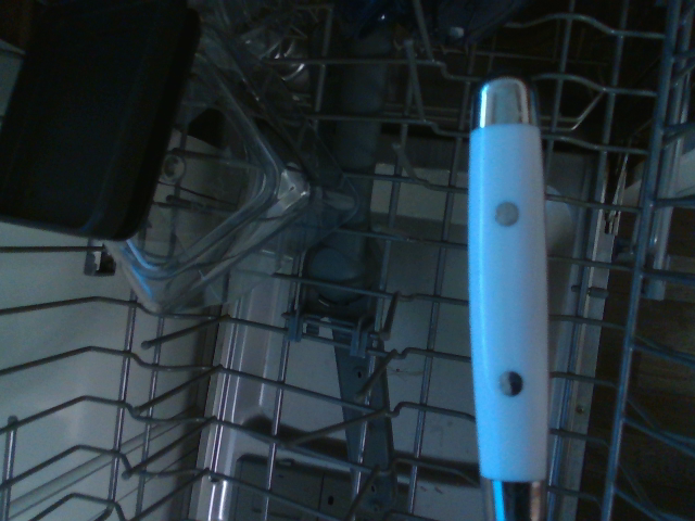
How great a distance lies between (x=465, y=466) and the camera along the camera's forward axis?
0.73 m

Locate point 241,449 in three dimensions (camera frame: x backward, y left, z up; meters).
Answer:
(-0.746, 0.121, -0.221)

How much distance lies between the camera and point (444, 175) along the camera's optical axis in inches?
28.73

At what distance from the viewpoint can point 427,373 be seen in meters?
0.37

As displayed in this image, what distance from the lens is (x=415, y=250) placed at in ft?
2.45

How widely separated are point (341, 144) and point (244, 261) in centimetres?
9.1

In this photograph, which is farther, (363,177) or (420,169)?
(420,169)

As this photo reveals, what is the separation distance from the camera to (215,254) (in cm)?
31.4

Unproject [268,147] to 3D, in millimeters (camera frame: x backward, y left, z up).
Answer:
(-294, 36, 48)

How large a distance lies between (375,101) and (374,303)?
0.379ft

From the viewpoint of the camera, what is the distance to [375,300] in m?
0.38

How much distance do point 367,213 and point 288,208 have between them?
9.1 cm

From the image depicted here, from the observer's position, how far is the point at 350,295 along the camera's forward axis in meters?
0.39

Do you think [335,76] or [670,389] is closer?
[335,76]

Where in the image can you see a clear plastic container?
(224, 205)

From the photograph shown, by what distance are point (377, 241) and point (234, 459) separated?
446 mm

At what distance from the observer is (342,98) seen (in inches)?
14.75
